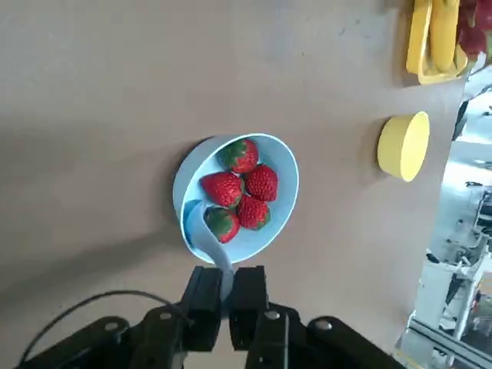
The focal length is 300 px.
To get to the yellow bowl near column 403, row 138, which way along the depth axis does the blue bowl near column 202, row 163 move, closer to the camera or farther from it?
farther

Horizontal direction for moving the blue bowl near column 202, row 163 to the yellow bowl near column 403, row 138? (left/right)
right

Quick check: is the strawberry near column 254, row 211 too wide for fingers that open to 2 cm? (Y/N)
Y

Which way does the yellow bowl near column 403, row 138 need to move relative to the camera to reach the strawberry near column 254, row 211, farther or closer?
closer

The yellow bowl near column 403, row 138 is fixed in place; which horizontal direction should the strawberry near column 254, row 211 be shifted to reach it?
right

